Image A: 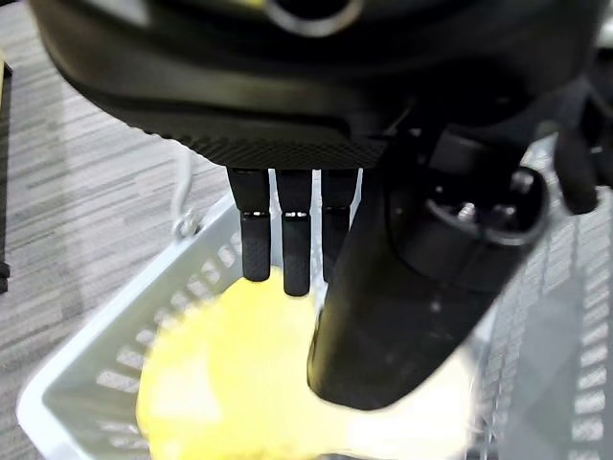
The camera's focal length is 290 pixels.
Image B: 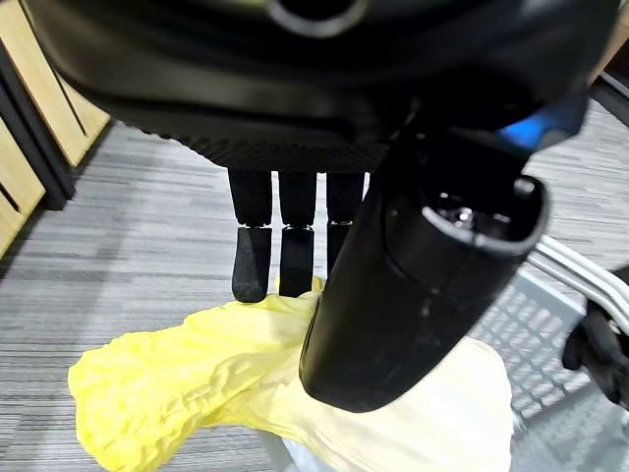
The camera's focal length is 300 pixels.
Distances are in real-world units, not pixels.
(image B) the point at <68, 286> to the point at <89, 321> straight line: 5 in
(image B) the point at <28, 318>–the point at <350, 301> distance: 35 in
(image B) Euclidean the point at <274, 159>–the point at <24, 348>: 33 in
